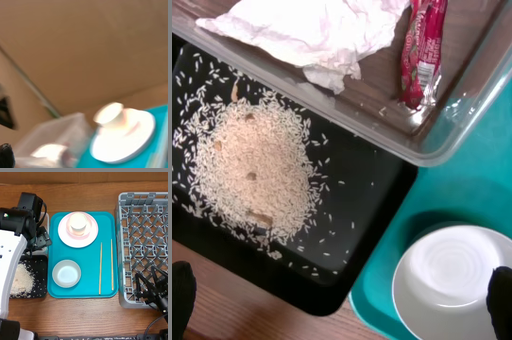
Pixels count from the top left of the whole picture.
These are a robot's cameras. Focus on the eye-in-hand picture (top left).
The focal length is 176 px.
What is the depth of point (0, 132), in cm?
95.3
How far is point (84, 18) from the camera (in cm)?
66.9
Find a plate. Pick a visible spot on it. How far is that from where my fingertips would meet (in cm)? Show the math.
Where the fingertips would meet: at (96, 153), depth ≈ 9.5 cm
Plate: at (125, 135), depth ≈ 42.0 cm
Forward = object depth − fingertip depth = 42.0 − 9.5 = 32.5 cm
Right of the fingertips ≈ 6.9 cm
Down from the fingertips ≈ 7.7 cm
Straight-line distance = √(forward² + right² + down²) = √(32.5² + 6.9² + 7.7²) = 34.1 cm
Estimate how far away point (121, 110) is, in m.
0.43
